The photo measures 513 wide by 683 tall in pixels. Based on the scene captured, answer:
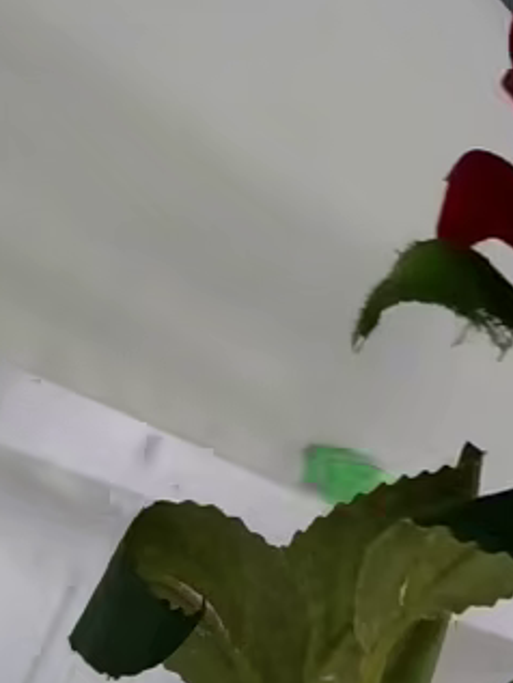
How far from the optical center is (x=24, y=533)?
0.276 metres

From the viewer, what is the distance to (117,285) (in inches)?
11.38

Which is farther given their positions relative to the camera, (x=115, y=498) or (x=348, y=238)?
(x=348, y=238)

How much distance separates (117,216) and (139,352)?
0.047 m

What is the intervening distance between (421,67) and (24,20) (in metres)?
0.160

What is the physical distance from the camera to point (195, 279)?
304 millimetres

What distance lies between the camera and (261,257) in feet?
1.042

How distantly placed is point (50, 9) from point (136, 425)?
0.136 meters

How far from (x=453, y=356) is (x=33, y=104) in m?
0.208

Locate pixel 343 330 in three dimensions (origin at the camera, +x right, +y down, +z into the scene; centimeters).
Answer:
(3.5, -0.4, 34.2)

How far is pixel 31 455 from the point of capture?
0.275m

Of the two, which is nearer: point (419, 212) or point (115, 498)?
point (115, 498)

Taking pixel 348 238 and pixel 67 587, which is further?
pixel 348 238

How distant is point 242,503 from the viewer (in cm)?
32.3

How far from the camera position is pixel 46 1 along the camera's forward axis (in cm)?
26.4

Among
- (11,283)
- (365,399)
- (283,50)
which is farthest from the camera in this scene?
(365,399)

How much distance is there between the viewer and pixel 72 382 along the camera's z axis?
0.285 metres

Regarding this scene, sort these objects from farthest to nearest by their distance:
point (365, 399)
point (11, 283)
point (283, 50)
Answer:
point (365, 399) → point (283, 50) → point (11, 283)

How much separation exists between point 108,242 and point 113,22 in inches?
2.75

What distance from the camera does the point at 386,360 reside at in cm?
35.6

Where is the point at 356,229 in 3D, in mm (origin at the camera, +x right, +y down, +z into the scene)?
(40, -44, 338)

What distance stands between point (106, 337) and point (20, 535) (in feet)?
0.234

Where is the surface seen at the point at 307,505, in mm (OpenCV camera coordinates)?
(21, 67, 342)
